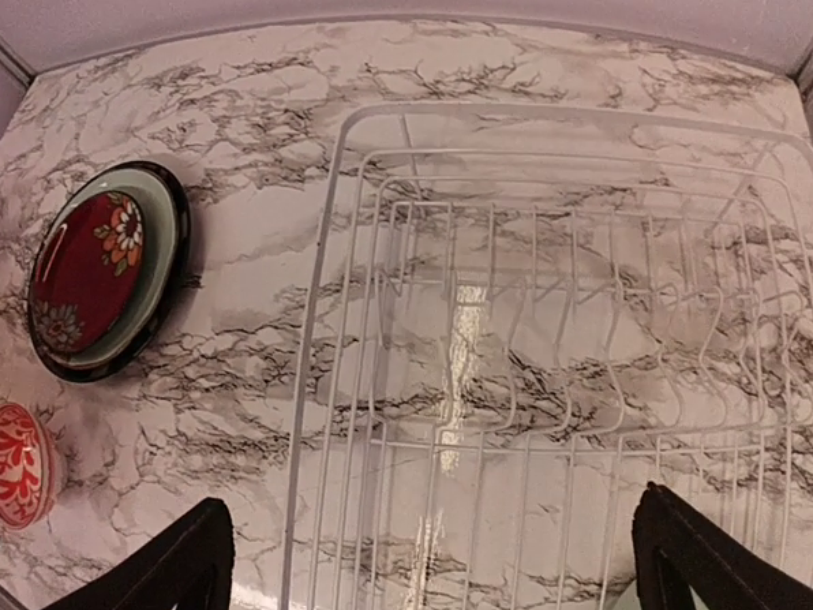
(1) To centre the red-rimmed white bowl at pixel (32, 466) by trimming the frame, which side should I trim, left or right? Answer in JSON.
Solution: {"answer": "right"}
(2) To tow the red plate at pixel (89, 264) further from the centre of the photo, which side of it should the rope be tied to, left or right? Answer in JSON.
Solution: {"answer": "left"}
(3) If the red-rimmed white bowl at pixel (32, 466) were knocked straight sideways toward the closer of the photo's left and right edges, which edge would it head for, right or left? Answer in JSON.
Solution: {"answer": "left"}
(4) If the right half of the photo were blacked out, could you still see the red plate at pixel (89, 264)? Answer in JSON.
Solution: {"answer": "yes"}
